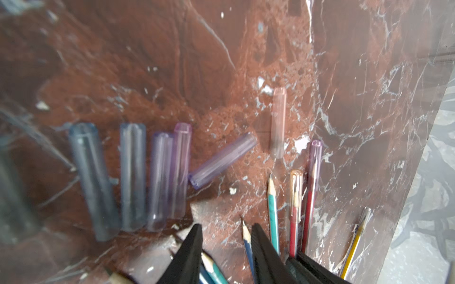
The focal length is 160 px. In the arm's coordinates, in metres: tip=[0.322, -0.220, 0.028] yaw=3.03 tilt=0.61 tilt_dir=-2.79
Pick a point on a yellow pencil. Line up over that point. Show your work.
Yellow pencil: pixel (354, 243)
Where the gripper would land: (213, 216)
Error right in the image ≈ 0.263 m
Error up in the image ≈ -0.146 m
Image right, in the arm's axes = (cos(yaw), sin(yaw)) = (cos(3.03), sin(3.03)) = (-0.994, 0.111)
Image up, in the arm's axes = (-sin(yaw), cos(yaw)) = (-0.111, -0.994)
Move = error right * image right + error up * image up = 0.263 * (-0.994, 0.111) + (-0.146) * (-0.111, -0.994) = (-0.245, 0.174) m
Goal = tip + move = (0.322, -0.220) + (-0.245, 0.174) = (0.077, -0.046) m
Distance to move = sqrt((-0.245)^2 + 0.174^2) = 0.301 m
Lined up already (within 0.02 m)? 0.301 >= 0.02, so no
